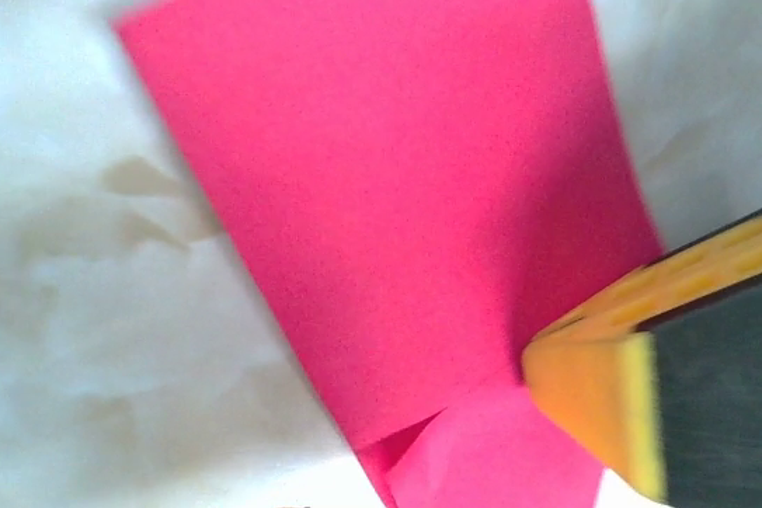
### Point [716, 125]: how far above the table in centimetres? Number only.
0

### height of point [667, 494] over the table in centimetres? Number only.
4

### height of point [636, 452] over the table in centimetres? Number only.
4

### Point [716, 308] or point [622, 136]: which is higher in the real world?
point [716, 308]

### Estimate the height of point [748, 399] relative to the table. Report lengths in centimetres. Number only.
5

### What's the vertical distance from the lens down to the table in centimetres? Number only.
12

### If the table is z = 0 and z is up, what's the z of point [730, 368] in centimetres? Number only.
5

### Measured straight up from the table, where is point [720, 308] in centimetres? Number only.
5

